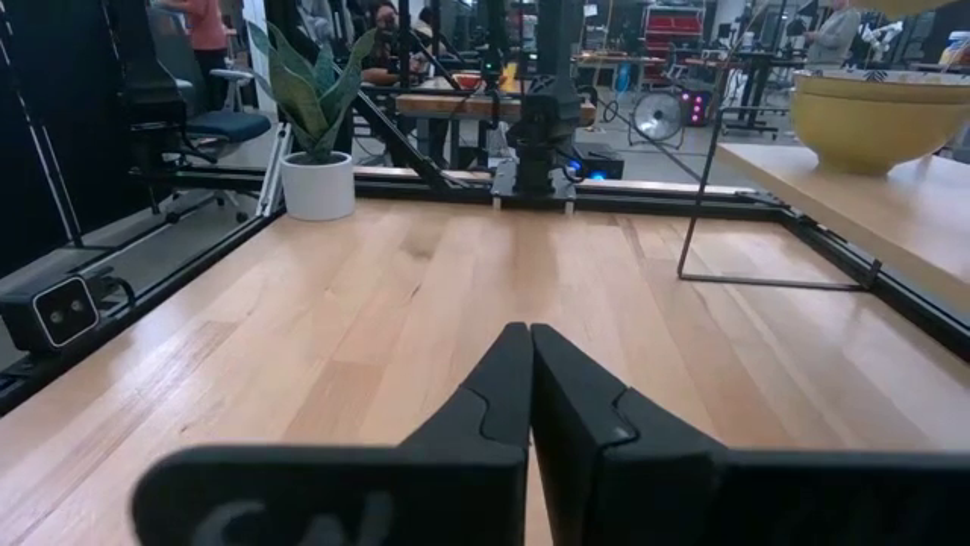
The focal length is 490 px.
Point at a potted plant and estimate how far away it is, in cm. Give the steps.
Pixel: (311, 93)
Edge pixels: (300, 219), (310, 63)
Apparent size = √((310 - 300)² + (219 - 63)²) = 156 px
Physical size ≈ 20.2 cm
Distance = focal length · physical size / apparent size = 490 · 20.2 / 156 = 63.4 cm
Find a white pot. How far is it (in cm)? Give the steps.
Pixel: (319, 184)
Edge pixels: (284, 188), (354, 185)
Apparent size = √((354 - 284)² + (188 - 185)²) = 70 px
Physical size ≈ 9.2 cm
Distance = focal length · physical size / apparent size = 490 · 9.2 / 70 = 64.4 cm
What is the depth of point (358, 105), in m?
0.70
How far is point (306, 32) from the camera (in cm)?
66.1
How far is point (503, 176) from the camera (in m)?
0.79
